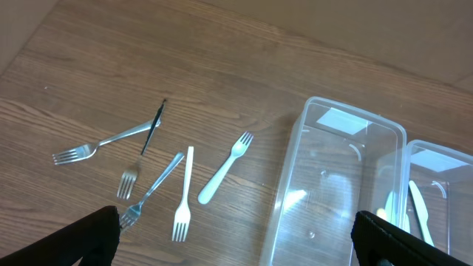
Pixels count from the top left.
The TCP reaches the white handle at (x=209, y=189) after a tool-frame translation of 5.1 cm to the left, 21.4 cm down and 28.0 cm forward.
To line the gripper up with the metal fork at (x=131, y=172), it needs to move 19.2 cm to the left.
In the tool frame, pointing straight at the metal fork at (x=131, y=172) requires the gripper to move down.
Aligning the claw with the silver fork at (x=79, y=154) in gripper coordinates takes 28.9 cm to the left and 15.3 cm down.
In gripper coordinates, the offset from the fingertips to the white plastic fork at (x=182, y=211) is 9.6 cm to the left, 23.8 cm down and 24.9 cm forward.
